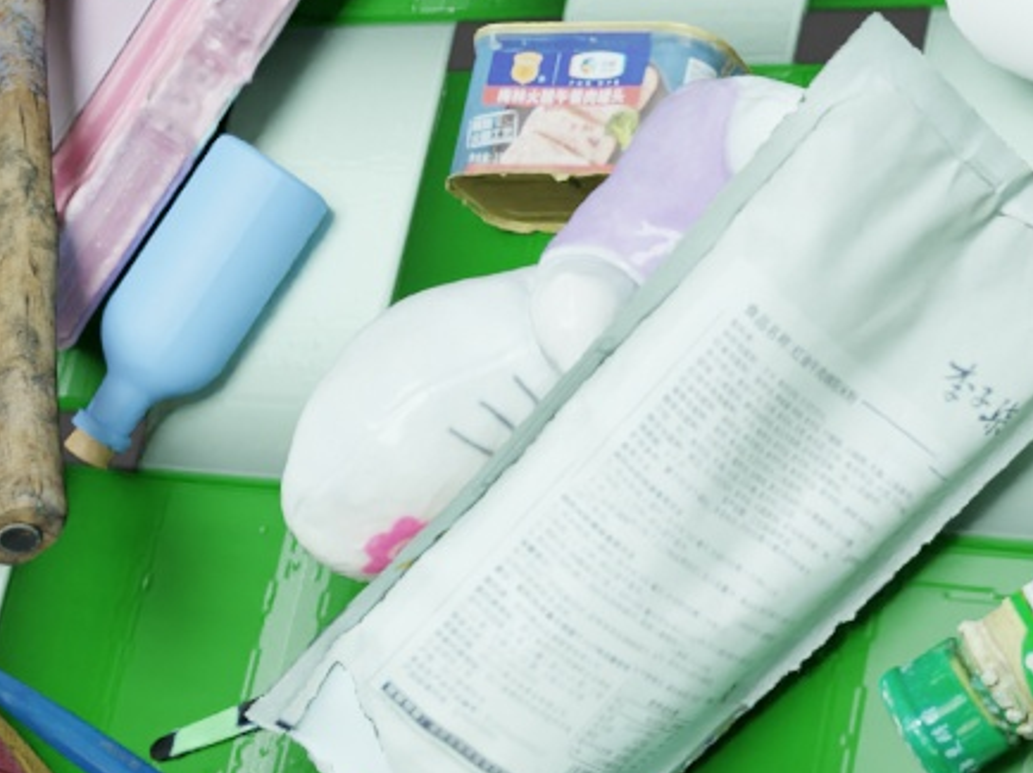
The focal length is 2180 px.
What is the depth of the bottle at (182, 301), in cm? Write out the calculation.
Edge pixels: (279, 166), (81, 461)
True span ≈ 13.3 cm
Span in the image = √((279 - 81)² + (461 - 166)²) = 355 px
Depth = focal length × true span / span in the image = 2180 × 13.3 / 355 = 81.7 cm
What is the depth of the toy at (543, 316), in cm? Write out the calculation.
Edge pixels: (734, 76), (310, 556)
True span ≈ 20.2 cm
Span in the image = √((734 - 310)² + (556 - 76)²) = 640 px
Depth = focal length × true span / span in the image = 2180 × 20.2 / 640 = 68.8 cm
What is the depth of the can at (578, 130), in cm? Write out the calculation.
Edge pixels: (471, 69), (747, 69)
True span ≈ 9.6 cm
Span in the image = 747 - 471 = 276 px
Depth = focal length × true span / span in the image = 2180 × 9.6 / 276 = 75.8 cm
